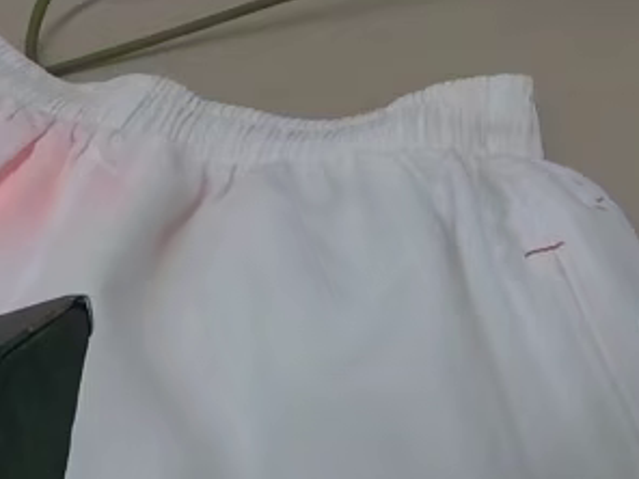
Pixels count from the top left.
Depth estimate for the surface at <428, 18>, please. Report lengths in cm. 32.1 centimetres
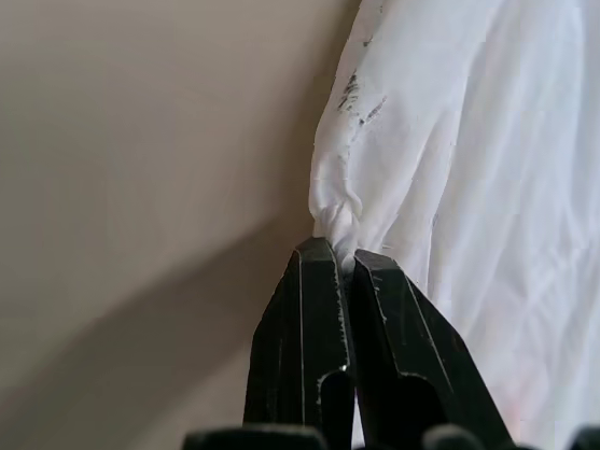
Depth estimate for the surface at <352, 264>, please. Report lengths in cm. 8.8 centimetres
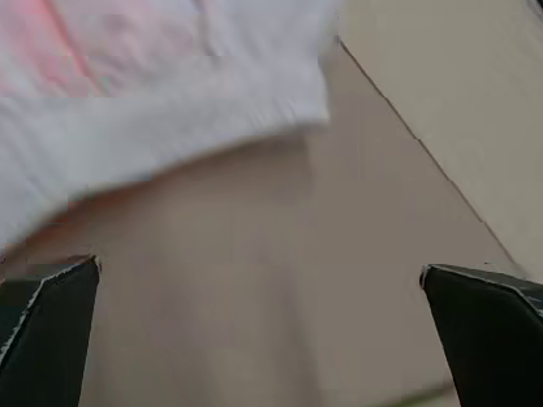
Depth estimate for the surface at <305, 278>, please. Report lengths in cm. 20.1 centimetres
